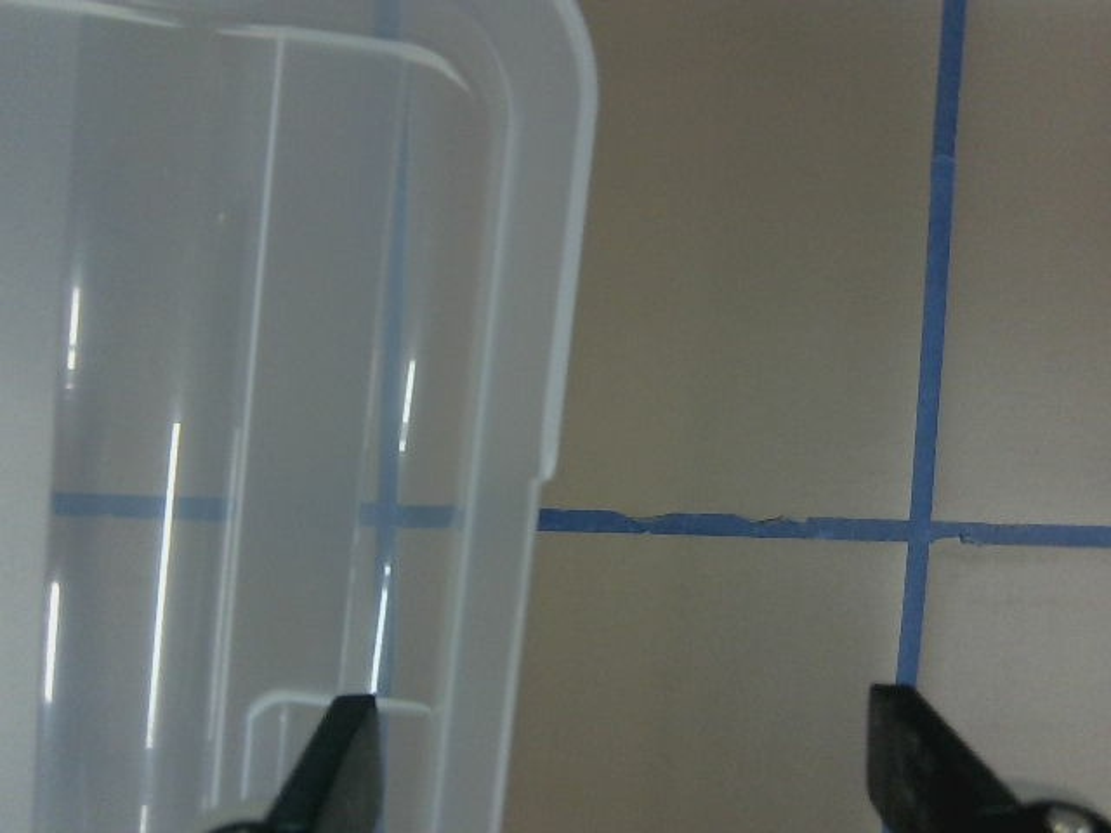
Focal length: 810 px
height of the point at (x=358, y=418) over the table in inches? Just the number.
0.0

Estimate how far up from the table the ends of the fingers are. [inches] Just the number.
7.6

